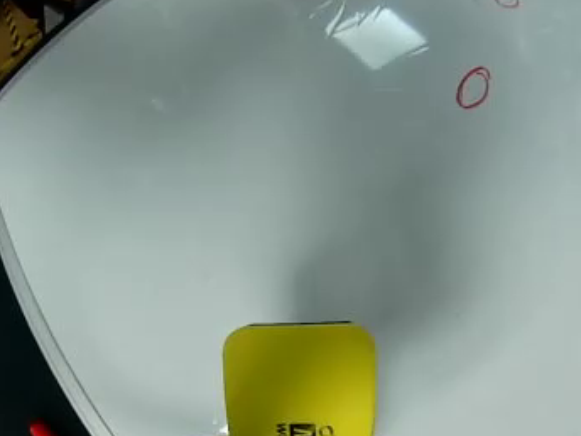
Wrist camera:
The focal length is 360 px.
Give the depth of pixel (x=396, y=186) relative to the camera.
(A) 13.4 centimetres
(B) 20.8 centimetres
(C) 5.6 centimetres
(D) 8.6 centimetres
B
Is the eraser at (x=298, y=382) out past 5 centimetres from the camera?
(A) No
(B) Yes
B
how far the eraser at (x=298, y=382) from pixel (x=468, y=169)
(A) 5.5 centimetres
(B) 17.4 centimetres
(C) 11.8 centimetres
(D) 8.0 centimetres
B
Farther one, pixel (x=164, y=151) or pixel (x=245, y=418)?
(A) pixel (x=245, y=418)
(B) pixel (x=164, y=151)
B
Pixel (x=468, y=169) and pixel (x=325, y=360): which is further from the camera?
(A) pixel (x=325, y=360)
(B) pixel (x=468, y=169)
B
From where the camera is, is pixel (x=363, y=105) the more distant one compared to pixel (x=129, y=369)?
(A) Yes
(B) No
A
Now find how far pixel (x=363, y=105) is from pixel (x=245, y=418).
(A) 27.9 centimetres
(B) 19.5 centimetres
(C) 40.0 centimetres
B
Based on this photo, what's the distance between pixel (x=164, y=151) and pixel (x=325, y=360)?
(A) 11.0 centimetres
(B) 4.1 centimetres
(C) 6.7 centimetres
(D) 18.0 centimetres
D
